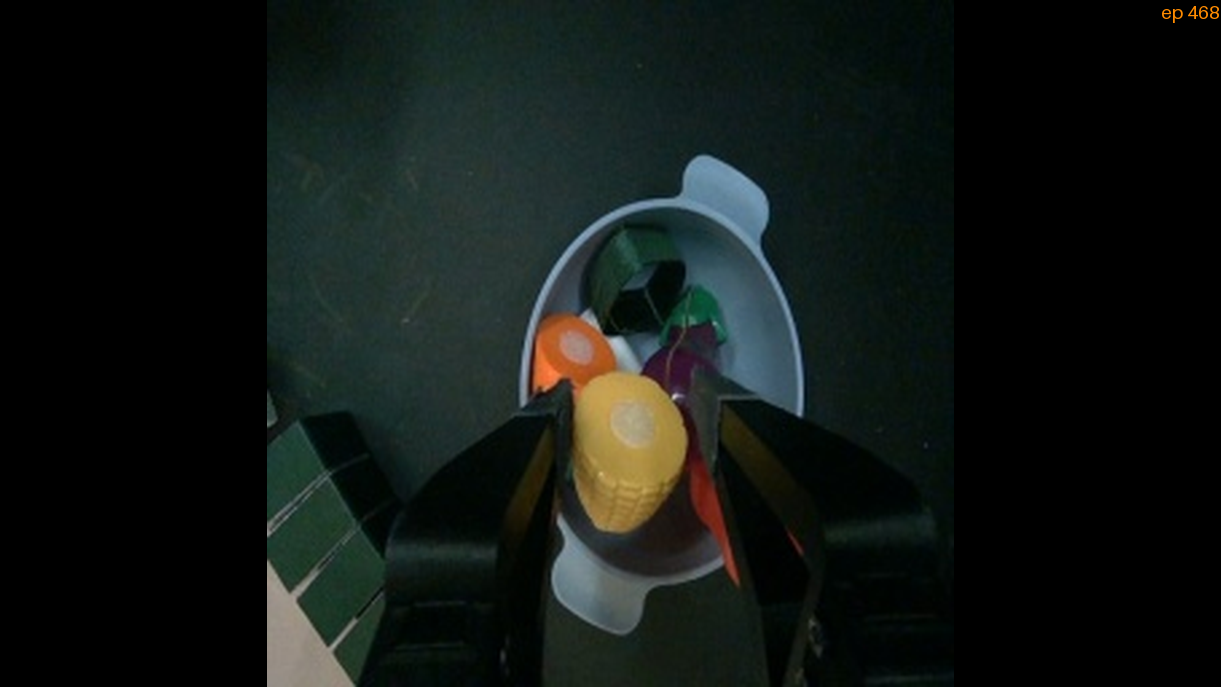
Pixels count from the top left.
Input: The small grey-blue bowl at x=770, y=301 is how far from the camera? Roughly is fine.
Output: I'd say 19 cm.
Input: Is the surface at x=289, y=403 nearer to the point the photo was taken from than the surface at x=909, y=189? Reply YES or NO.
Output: YES
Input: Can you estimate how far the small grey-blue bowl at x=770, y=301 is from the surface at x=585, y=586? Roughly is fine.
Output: They're about 12 cm apart.
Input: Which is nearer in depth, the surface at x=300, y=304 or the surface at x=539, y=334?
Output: The surface at x=539, y=334.
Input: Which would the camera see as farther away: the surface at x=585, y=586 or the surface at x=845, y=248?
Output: Farther: the surface at x=845, y=248
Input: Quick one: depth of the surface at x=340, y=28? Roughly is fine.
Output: Looks like 22 cm.
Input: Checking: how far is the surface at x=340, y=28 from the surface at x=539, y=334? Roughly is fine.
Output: That's roughly 17 cm.
